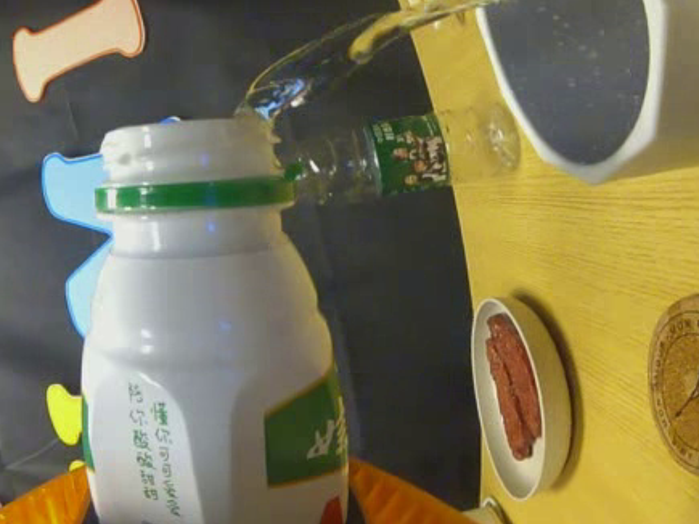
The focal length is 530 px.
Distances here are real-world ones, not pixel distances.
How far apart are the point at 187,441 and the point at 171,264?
0.112 ft

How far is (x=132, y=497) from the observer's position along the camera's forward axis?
85 mm

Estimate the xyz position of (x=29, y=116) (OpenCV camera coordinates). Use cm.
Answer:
(-54.2, -29.5, 75.9)

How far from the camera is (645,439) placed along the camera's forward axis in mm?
240

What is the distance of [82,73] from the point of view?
2.446ft

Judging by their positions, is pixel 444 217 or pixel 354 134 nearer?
pixel 354 134

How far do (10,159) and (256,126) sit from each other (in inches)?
35.71

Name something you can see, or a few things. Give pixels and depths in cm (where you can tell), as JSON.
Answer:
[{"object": "small white dish", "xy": [521, 396], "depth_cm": 39.6}, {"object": "white bottle", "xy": [211, 410], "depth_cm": 8.0}, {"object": "white cup", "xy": [677, 31]}, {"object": "clear plastic bottle", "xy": [420, 151]}]

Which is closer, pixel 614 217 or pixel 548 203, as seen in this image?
pixel 614 217

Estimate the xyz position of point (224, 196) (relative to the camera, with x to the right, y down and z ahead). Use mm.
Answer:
(-20, -12, 82)

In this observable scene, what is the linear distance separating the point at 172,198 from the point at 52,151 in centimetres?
85.5

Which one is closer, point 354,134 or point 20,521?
point 20,521

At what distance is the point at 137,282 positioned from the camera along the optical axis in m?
0.083

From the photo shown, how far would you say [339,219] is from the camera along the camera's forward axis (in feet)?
2.476

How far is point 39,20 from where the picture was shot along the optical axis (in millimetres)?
727

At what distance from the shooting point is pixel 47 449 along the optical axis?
0.831 meters

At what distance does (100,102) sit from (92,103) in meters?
0.016

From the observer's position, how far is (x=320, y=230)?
757 millimetres
